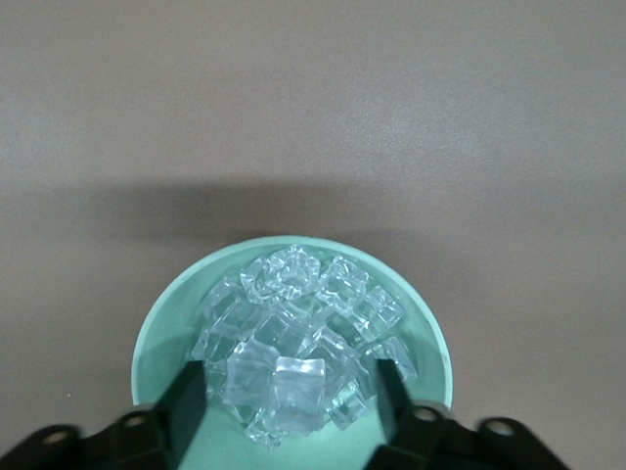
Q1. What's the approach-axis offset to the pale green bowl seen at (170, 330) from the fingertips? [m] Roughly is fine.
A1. The pale green bowl seen at (170, 330) is 0.01 metres ahead.

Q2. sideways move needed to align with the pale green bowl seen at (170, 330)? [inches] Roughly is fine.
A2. Approximately 2 inches to the left.

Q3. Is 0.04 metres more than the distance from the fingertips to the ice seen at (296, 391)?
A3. yes

